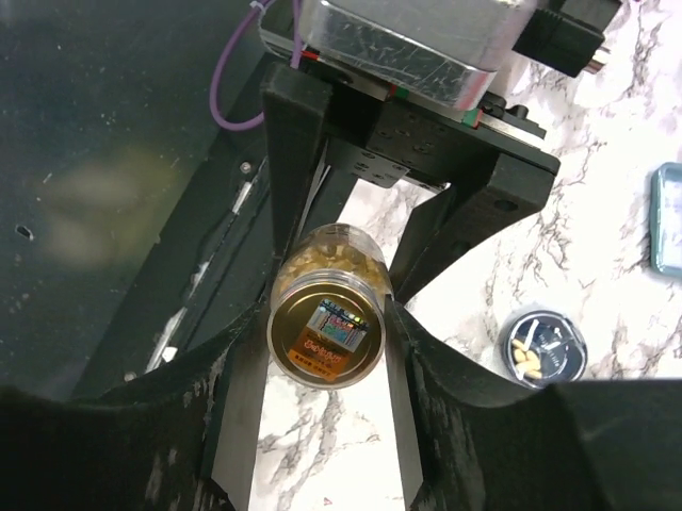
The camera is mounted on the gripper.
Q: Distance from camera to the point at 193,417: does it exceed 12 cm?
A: No
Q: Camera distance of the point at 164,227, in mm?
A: The point at 164,227 is at a depth of 435 mm.
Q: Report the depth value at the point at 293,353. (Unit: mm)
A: The point at 293,353 sits 140 mm from the camera.
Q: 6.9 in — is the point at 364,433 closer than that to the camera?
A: No
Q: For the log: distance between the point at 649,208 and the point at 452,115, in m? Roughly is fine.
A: The actual distance between the point at 649,208 and the point at 452,115 is close to 0.40 m.
